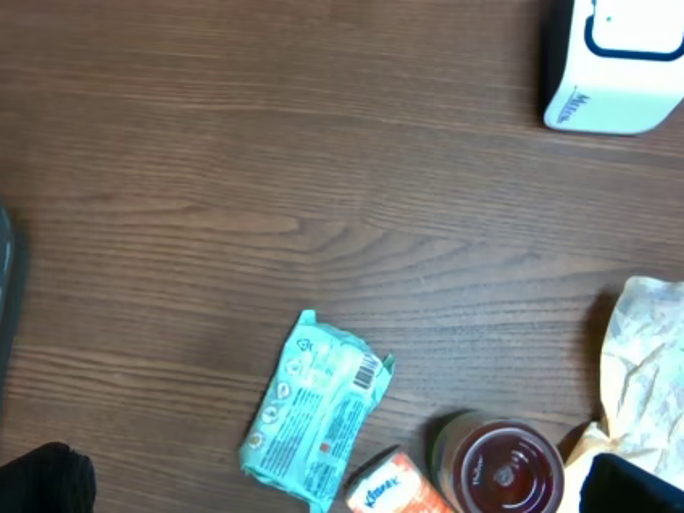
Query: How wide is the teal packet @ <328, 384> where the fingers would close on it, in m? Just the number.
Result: 0.069
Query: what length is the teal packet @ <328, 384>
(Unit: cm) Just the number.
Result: 11.3
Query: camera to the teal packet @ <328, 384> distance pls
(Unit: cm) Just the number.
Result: 36.5
